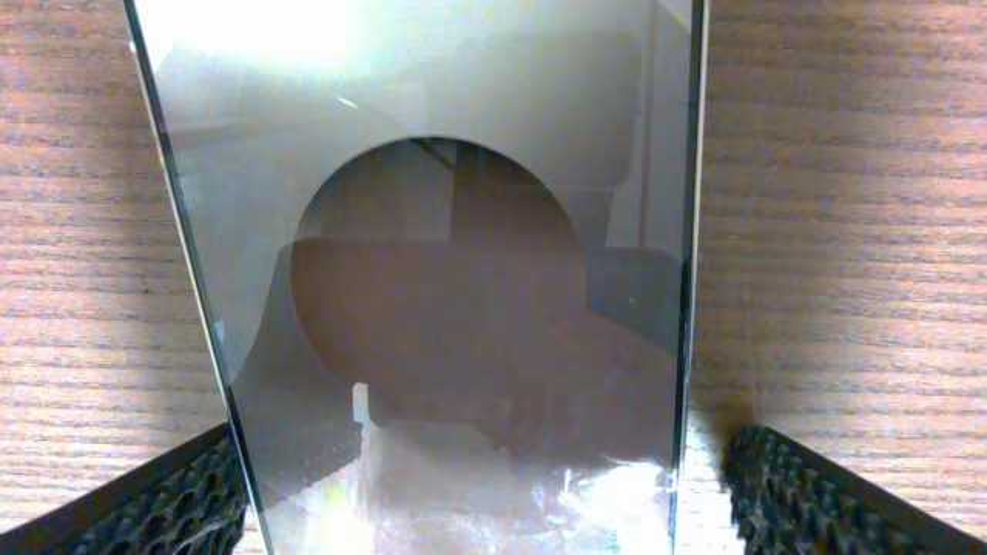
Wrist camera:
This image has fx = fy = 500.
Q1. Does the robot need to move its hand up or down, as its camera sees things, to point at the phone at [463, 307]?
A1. Up.

